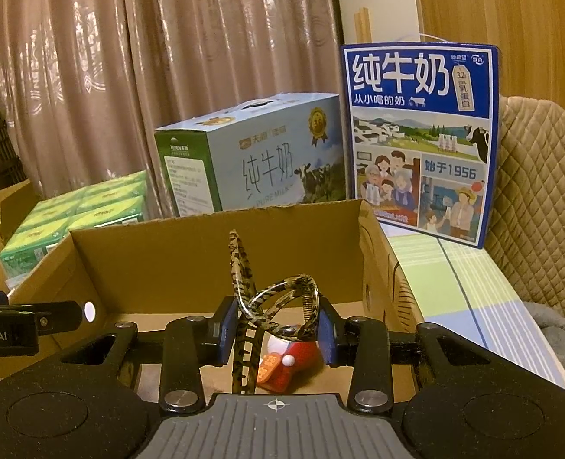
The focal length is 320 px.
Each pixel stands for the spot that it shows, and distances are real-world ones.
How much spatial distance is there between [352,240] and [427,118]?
0.691ft

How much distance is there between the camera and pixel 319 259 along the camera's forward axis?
332 millimetres

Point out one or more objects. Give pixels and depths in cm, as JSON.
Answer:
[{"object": "box", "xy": [189, 256], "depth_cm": 33.2}, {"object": "figurine", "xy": [287, 360], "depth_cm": 26.1}]

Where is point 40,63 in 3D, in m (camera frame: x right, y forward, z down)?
(-1.215, 1.134, -0.838)

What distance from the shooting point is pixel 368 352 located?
7.6 centimetres

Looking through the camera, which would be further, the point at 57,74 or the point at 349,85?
the point at 57,74

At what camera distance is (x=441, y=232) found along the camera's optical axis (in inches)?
17.44

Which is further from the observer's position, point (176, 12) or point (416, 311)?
point (176, 12)

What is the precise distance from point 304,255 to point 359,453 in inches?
11.29

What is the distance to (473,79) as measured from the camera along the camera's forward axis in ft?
1.036

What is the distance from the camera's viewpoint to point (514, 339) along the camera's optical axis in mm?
265

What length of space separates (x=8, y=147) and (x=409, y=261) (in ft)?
6.830

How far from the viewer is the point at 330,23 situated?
3.567ft

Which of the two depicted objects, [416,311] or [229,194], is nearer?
[416,311]

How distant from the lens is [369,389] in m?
0.061

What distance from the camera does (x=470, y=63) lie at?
308 mm

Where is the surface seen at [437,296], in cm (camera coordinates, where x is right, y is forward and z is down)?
(18.4, 34.9, 7.9)

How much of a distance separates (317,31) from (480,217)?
1.097 m
